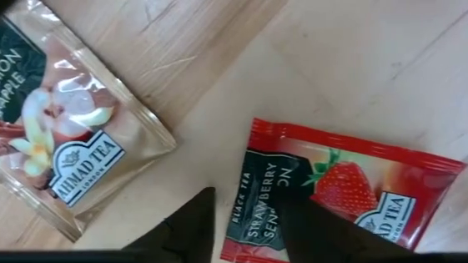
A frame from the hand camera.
left or right the vanilla cinnamon sachet near (58,132): Left
required lateral move for the red strawberry sachet near (379,183): Right
